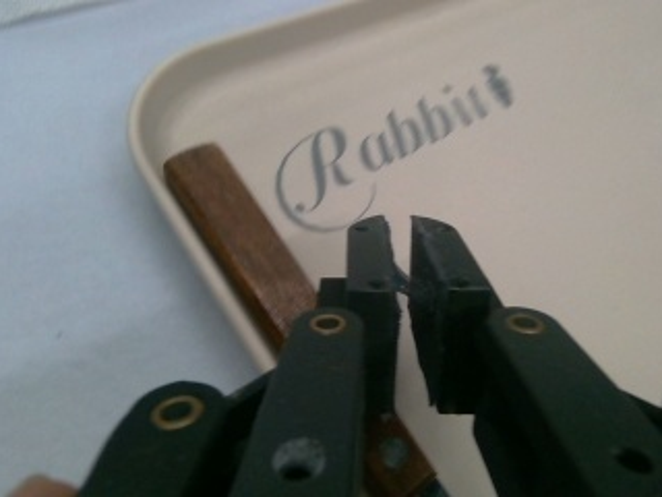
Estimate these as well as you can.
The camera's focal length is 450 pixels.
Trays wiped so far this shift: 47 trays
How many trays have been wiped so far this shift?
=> 47 trays
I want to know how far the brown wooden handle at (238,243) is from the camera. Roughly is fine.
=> Depth: 11 cm.
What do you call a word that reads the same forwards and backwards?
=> It's called a palindrome.
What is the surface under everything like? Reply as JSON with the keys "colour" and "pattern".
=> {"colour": "pale blue", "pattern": "plain"}
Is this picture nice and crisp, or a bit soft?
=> It's a bit soft, with fine details looking slightly blurred.
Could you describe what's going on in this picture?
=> A black two-jawed gripper reaches in from the bottom of the view, over a cream tray with rounded corners and decorative grey lettering. A brown wooden piece lies along the tray's edge, partly hidden behind the gripper. The tray rests on a pale blue surface.
